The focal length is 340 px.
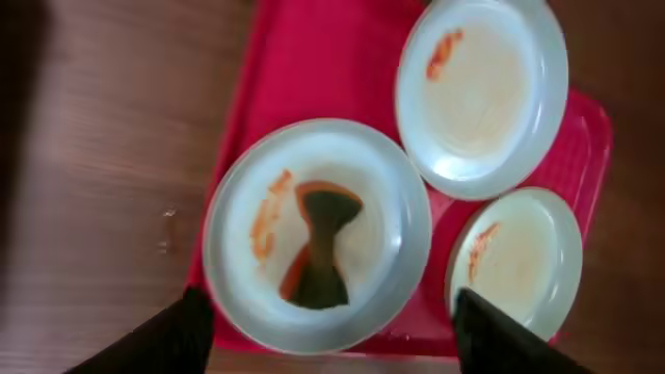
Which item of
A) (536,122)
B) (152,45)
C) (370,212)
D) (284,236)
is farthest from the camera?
(536,122)

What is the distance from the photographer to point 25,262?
0.694ft

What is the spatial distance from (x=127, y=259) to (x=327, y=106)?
183 millimetres

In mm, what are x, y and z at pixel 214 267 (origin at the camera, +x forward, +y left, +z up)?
(243, 86, -57)

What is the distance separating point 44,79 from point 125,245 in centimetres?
11.5

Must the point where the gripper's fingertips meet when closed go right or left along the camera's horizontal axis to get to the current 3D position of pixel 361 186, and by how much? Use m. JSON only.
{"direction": "right", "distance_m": 0.024}

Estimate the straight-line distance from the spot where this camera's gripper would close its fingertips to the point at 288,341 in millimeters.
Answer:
197

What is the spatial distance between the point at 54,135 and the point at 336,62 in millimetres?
198

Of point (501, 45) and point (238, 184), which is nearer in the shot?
point (238, 184)

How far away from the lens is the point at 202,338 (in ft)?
0.279

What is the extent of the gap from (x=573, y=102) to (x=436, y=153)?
0.182 metres

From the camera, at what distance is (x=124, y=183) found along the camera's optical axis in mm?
226

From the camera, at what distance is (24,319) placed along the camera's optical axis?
0.215 m

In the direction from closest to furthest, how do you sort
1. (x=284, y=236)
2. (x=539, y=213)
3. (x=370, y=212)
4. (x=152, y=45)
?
1. (x=152, y=45)
2. (x=284, y=236)
3. (x=370, y=212)
4. (x=539, y=213)

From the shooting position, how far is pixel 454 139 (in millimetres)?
309

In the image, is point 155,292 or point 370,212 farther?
point 370,212

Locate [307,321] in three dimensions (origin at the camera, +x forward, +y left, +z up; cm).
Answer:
(28.0, 2.2, -11.1)

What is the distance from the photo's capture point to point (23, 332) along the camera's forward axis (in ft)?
0.708

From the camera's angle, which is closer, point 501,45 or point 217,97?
point 217,97

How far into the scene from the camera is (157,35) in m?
0.224

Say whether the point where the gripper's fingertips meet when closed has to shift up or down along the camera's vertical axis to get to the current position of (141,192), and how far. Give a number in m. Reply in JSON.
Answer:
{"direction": "up", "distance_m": 0.030}

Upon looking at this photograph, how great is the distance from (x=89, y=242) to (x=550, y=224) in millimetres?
424

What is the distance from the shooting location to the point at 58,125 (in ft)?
0.688

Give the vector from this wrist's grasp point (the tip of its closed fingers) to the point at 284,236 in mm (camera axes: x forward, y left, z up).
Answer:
(171, 38, -4)

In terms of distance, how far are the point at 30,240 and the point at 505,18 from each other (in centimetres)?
39.6

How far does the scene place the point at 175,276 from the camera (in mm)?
244

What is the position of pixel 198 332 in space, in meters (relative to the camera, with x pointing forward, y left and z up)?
(0.083, 0.033, -0.036)
